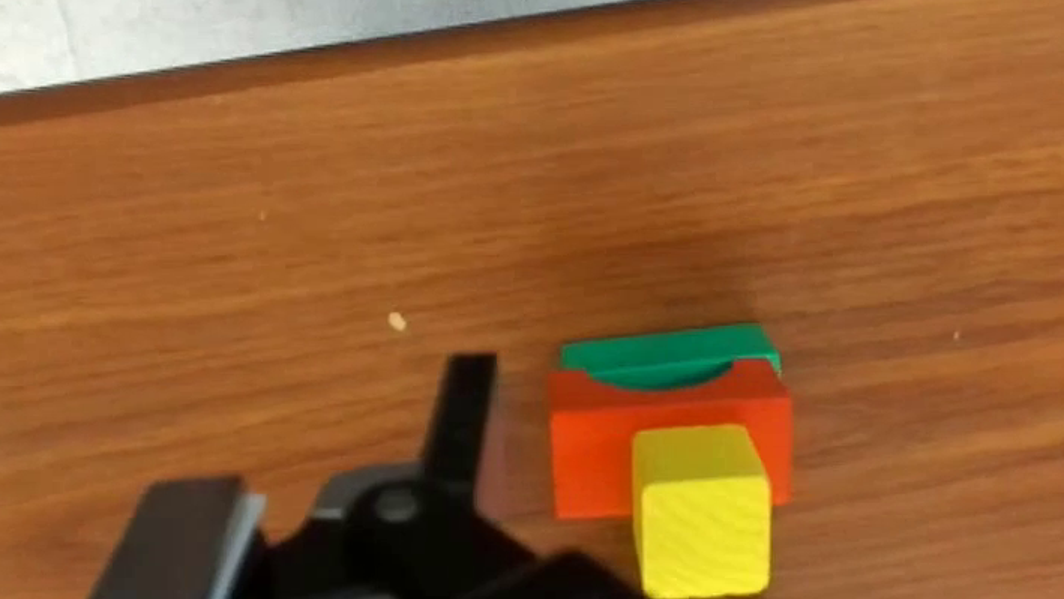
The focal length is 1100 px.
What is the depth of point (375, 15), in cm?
101.5
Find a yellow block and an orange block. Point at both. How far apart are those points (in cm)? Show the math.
Yellow block: at (700, 485), depth ≈ 23.7 cm
Orange block: at (599, 413), depth ≈ 26.7 cm
Difference across the image ≈ 2.5 cm
Depth difference = 26.7 - 23.7 = 3.0 cm
Total distance = √(difference across the image² + depth difference²) = √(2.5² + 3.0²) = 3.9 cm
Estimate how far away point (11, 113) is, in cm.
30.4
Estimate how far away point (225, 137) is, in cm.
30.4
